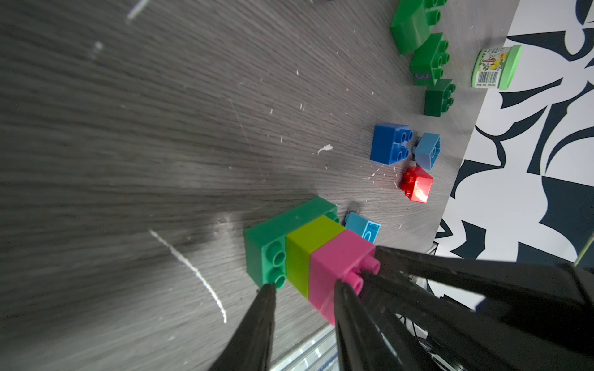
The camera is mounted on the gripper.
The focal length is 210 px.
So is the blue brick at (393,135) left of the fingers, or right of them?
Right.

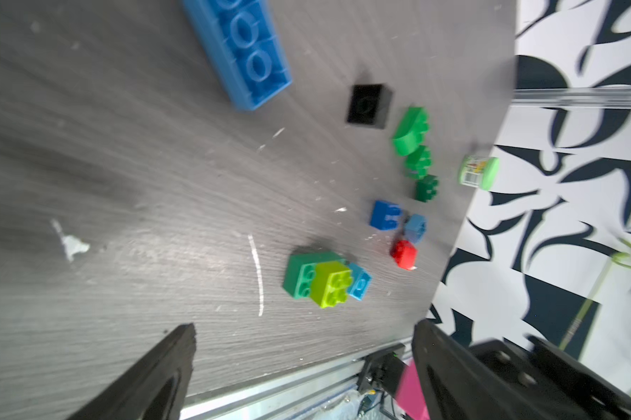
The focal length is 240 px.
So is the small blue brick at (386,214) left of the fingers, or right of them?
Right.

